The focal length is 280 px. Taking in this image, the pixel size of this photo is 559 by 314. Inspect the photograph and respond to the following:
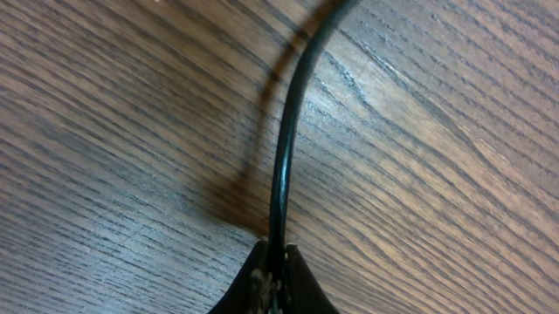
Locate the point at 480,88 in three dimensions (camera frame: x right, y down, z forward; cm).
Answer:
(7.2, -2.5, 10.1)

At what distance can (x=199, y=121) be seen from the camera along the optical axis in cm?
9.1

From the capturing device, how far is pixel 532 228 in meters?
0.122

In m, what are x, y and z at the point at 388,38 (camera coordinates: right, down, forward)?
(0.035, -0.039, 0.092)

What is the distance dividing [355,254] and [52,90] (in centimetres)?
11.8

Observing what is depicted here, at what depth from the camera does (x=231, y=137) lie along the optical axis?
0.309 feet

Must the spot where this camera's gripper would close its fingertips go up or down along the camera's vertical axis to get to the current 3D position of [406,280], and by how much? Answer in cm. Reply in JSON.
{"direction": "down", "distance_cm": 1.9}

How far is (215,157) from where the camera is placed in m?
0.095

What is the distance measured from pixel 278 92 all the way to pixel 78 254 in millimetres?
89

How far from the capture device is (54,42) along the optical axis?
3.16 inches

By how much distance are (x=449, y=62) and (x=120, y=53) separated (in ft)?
0.349

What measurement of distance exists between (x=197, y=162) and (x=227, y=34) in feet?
0.137

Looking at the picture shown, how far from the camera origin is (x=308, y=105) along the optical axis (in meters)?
0.094

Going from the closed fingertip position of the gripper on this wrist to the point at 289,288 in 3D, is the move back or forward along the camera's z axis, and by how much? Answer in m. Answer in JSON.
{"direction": "back", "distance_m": 0.028}

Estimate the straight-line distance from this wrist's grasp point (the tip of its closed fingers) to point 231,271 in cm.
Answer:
2.4

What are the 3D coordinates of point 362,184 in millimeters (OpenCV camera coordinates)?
(31, 10, 105)

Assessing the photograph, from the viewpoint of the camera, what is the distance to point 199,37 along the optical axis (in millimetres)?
85

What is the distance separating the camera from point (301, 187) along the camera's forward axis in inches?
4.03

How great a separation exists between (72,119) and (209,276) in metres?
0.071

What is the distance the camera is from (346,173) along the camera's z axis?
0.338ft

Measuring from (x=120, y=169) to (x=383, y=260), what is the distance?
0.344 ft

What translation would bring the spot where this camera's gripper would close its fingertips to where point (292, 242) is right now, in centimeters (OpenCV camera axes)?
(0.5, -0.2, 1.2)
